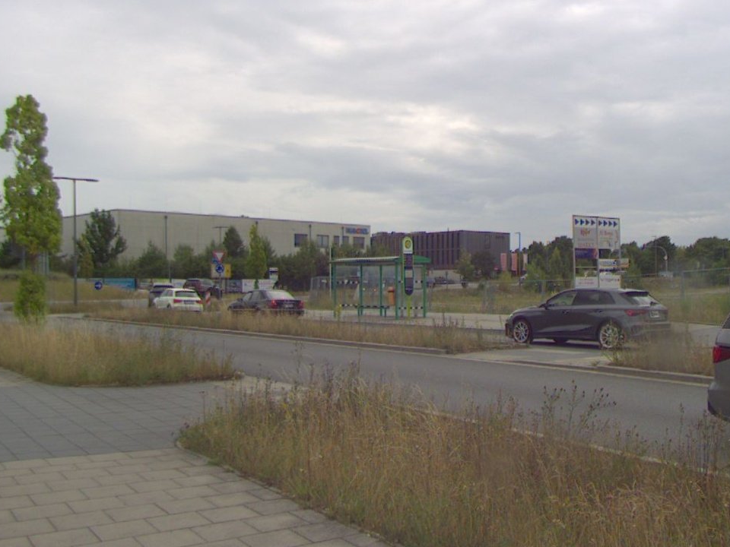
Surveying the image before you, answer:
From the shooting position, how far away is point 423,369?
12.9 m

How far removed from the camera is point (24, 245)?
18.7m

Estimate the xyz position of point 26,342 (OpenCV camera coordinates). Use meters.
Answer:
(-6.37, 1.27, 14.56)

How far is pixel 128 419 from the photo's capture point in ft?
28.3

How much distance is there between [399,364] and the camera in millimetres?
13477

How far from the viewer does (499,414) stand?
282 inches

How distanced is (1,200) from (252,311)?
8152 mm

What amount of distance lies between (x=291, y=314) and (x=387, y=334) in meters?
5.64

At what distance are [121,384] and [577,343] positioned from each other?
996 cm

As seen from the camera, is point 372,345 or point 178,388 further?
point 372,345

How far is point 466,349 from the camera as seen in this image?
15.3m

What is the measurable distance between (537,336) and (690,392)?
12109mm

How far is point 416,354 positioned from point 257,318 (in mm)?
9550

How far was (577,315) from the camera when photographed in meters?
17.7

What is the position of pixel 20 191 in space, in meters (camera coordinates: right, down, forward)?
(-8.36, -1.90, 18.86)

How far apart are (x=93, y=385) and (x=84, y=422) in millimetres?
3129

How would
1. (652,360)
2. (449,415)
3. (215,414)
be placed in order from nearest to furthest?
(215,414) < (449,415) < (652,360)

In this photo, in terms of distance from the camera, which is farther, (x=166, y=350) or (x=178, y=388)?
(x=166, y=350)

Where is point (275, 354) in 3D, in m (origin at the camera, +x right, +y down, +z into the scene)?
(-1.89, 1.68, 16.18)

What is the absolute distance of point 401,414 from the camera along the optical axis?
839 cm

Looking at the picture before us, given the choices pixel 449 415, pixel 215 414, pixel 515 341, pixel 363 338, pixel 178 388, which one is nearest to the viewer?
pixel 215 414

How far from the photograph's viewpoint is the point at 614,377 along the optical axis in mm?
11195

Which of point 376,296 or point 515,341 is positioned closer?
point 515,341
